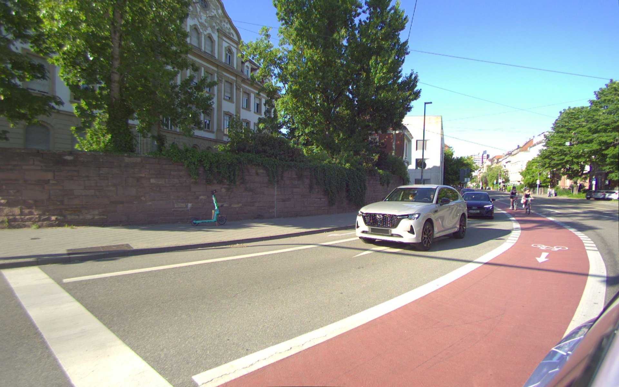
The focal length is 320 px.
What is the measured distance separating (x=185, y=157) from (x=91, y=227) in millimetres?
3651

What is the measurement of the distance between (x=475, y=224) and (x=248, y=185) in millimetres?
9811

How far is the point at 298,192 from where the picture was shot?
15.0 meters

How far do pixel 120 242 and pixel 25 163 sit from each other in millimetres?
4566

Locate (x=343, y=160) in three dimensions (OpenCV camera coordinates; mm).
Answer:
(2100, -1571, 17624)

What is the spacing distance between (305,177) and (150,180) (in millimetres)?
6782

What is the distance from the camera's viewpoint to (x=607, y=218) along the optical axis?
16.4m

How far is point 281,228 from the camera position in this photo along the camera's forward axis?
36.6ft

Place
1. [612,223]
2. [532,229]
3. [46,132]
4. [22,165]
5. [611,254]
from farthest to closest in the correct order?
[46,132], [612,223], [532,229], [22,165], [611,254]

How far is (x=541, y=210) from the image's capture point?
834 inches

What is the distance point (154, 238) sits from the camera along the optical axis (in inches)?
343

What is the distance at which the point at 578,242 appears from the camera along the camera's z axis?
9.22 m

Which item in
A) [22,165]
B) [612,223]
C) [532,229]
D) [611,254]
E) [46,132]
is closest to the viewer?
[611,254]

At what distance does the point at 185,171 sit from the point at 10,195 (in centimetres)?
500

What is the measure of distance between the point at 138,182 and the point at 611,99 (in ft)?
185

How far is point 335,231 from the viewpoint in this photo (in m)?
11.4

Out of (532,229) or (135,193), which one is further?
(532,229)

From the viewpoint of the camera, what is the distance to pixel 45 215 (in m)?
9.97

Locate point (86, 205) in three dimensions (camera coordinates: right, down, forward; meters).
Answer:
(-7.10, 0.48, 10.39)

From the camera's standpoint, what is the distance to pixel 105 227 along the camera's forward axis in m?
10.1

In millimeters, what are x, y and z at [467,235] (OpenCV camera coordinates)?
(5326, 1445, 10503)

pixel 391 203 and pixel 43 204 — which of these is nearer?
pixel 391 203
